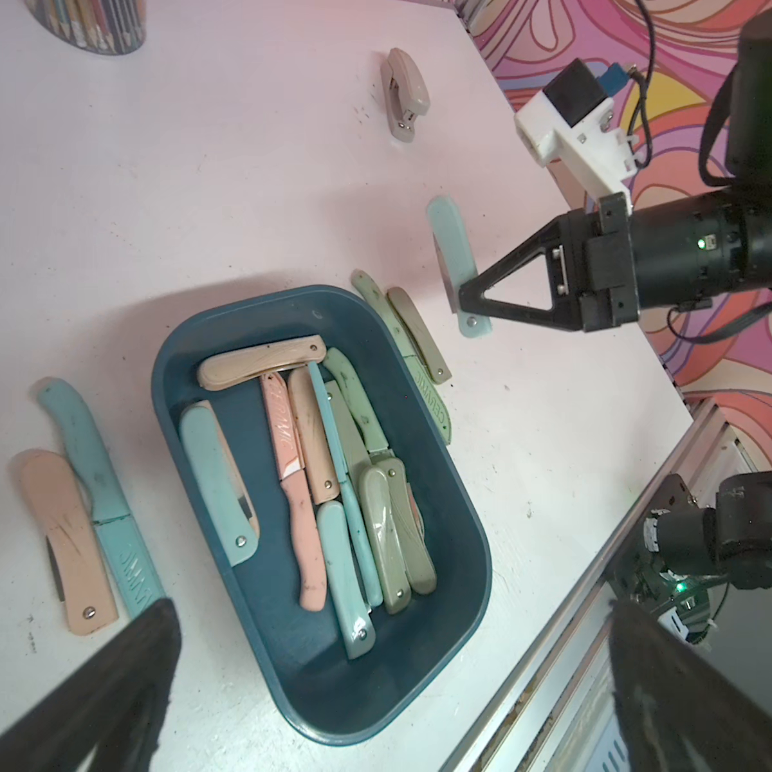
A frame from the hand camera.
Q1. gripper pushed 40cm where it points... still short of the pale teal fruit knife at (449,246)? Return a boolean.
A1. False

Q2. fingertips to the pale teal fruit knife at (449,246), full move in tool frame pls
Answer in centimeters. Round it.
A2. 4cm to the right; 3cm up; 24cm forward

